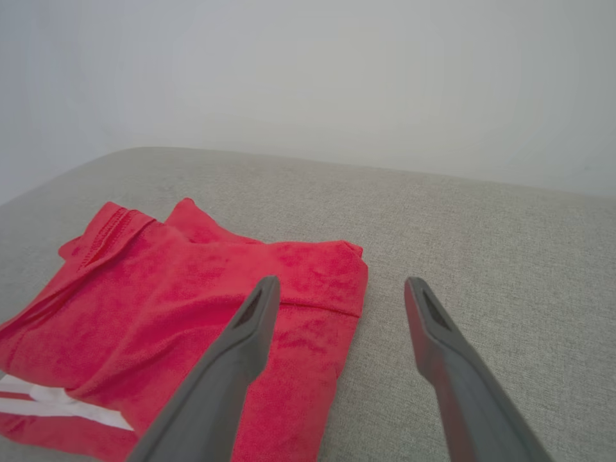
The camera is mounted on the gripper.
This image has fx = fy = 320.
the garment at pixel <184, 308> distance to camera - 6.8 inches
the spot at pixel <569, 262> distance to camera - 9.2 inches
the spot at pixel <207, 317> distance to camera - 6.9 inches
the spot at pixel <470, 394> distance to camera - 2.5 inches
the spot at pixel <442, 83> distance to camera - 19.2 inches
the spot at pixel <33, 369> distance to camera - 7.4 inches
